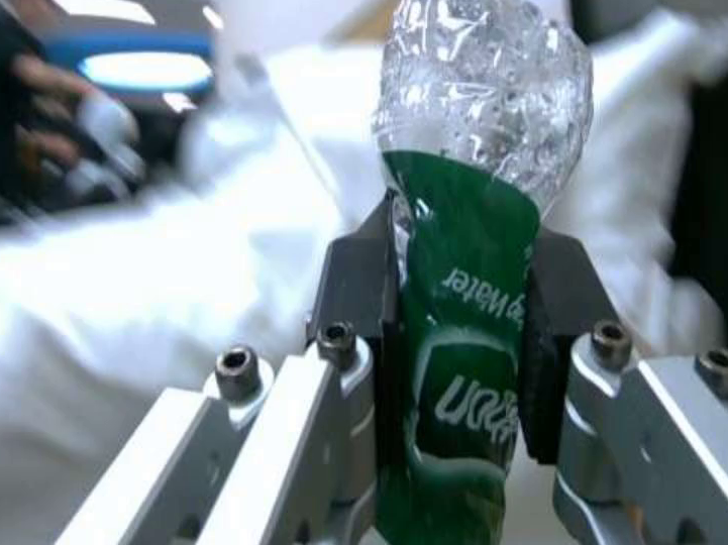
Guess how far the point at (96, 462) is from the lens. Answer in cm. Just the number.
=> 23.8
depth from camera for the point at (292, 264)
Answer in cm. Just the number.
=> 30.8
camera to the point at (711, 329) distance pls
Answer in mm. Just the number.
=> 488
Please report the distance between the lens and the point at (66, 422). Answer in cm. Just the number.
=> 23.6
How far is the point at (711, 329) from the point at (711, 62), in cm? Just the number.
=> 22.0
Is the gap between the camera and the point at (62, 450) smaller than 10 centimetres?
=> nope
